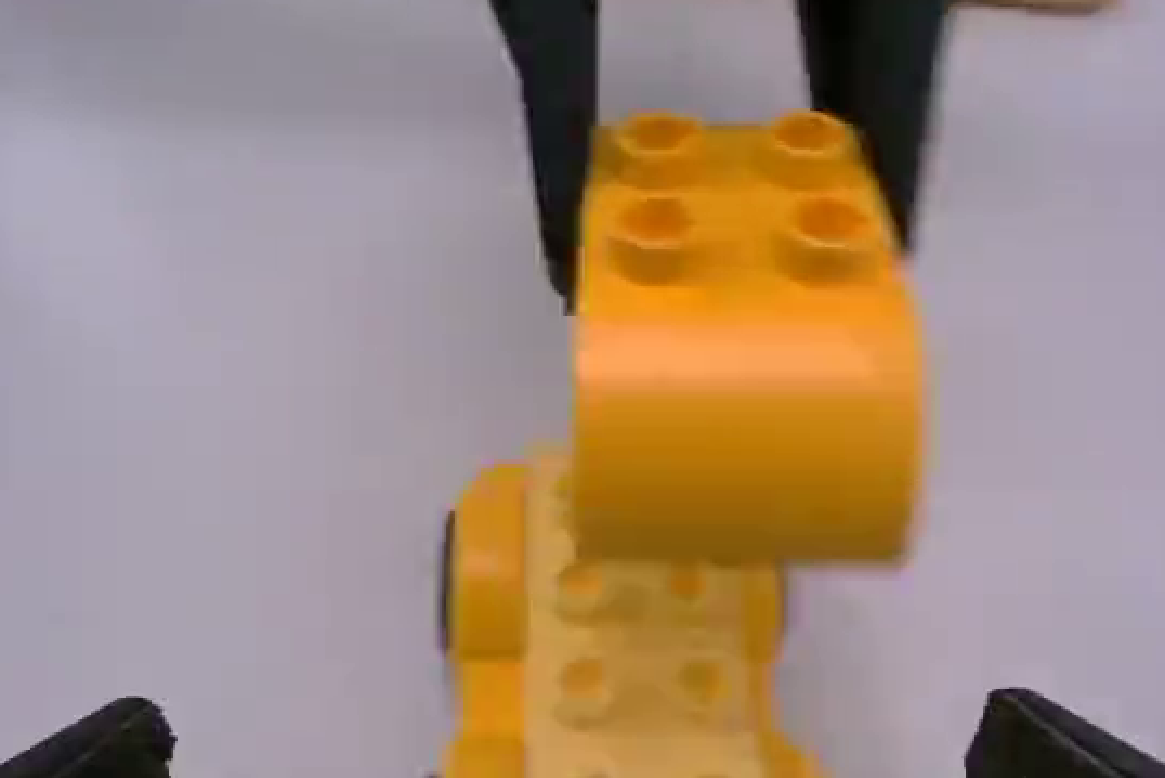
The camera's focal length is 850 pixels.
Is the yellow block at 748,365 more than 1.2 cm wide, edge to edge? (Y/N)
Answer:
Y
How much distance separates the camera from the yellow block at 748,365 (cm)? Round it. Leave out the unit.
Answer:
8
